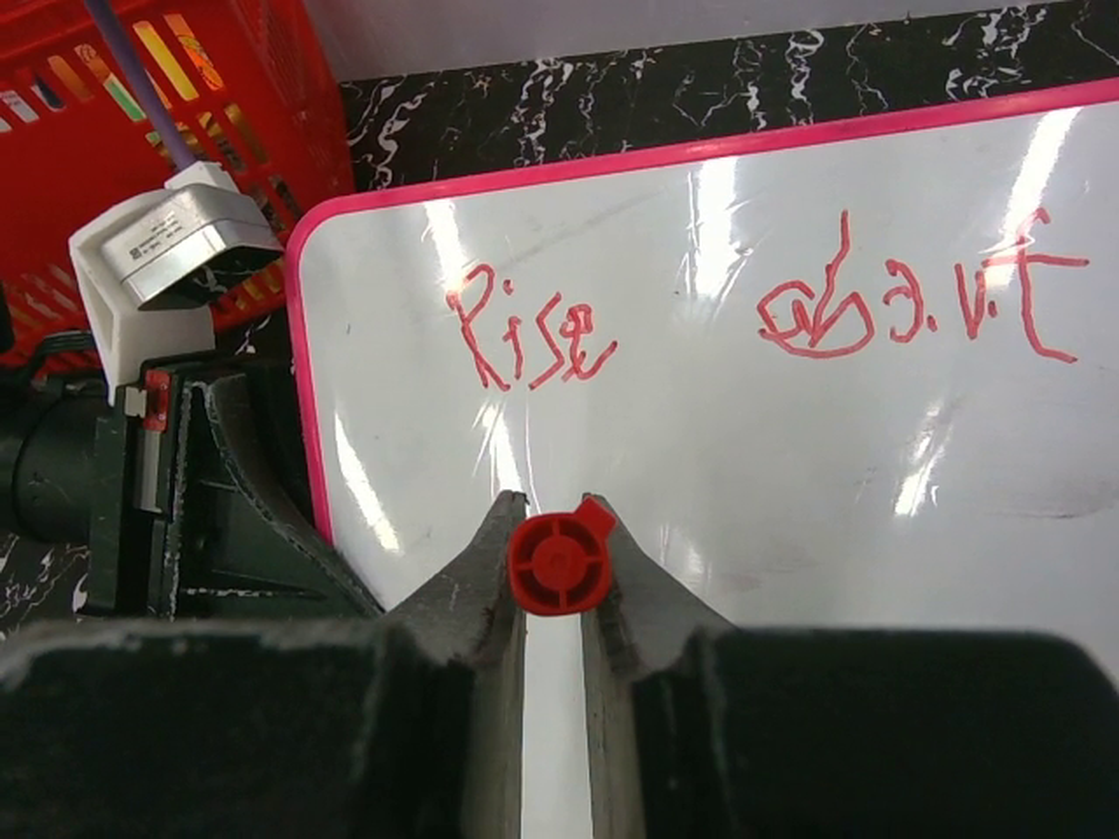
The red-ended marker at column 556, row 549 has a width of 14 millimeters.
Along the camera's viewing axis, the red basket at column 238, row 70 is 359 millimeters out.
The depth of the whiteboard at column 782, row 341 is 218 millimeters.
